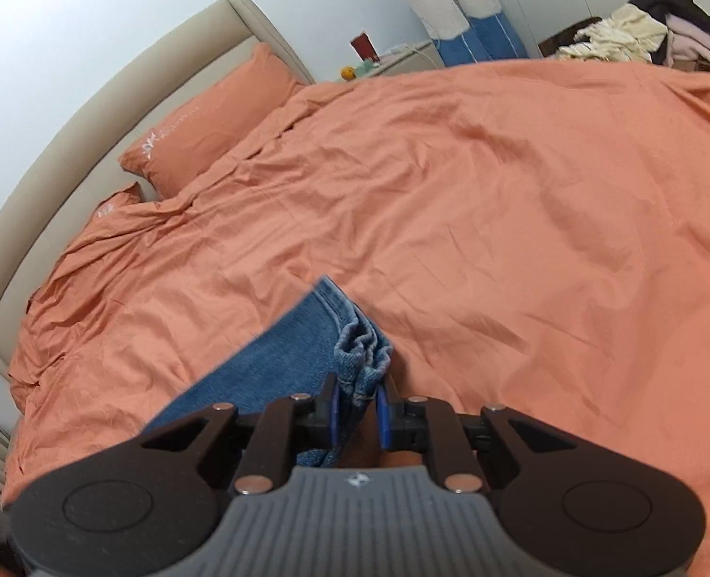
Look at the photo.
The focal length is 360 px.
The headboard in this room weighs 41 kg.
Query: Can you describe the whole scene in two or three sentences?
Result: A gripper with two dark jaws is holding a piece of blue denim over a bed with wrinkled orange bedding. A matching pillow leans against a curved beige headboard. In the background are a bedside surface with a few small items on it and a pile of clothes.
Query: Give me the depth of the spot at 227,285.
Result: Roughly 42.7 centimeters from the viewpoint.
Query: Let me know the depth of the jeans @ 287,357.
Result: That's 26.6 centimeters.
Query: Tell me if the orange duvet @ 531,223 is nearer to the camera than 20 centimeters.
Result: No.
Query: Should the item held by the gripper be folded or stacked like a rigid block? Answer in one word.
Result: Folded
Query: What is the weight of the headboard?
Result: The headboard weighs 41 kg.
Query: What's the z-distance of the spot at 540,135 from the camera?
Result: That's 27.4 centimeters.
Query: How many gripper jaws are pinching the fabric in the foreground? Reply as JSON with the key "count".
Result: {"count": 2}
